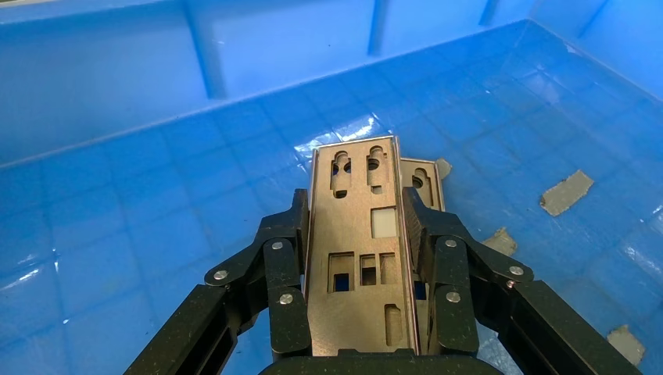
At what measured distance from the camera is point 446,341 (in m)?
0.078

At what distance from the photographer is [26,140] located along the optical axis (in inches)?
6.92

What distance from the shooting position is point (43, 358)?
130mm

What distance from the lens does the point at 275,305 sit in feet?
0.297

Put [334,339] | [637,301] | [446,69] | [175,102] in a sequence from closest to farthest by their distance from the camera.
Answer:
[334,339] → [637,301] → [175,102] → [446,69]

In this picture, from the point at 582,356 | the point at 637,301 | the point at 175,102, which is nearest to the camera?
the point at 582,356

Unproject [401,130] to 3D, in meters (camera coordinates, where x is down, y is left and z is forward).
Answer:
(-0.041, -0.046, 0.225)

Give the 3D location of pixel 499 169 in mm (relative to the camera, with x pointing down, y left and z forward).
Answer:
(-14, -105, 212)

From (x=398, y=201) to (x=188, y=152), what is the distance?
123mm

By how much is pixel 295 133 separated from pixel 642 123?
0.259 metres

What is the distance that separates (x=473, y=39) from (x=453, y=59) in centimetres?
4.4

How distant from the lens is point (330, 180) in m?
0.174

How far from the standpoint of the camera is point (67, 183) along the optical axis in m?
0.178

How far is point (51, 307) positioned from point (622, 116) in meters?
0.373

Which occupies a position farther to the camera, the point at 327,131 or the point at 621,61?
the point at 621,61

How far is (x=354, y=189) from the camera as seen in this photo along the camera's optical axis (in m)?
0.169

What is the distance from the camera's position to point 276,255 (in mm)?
113

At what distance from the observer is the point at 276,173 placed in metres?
0.194

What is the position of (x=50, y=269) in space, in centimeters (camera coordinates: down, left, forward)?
(3.5, 12.6, 15.1)

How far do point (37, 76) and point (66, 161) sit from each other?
4.7 cm

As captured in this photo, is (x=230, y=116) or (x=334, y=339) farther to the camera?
(x=230, y=116)

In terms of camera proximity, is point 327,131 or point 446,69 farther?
point 446,69

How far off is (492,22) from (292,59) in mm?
203
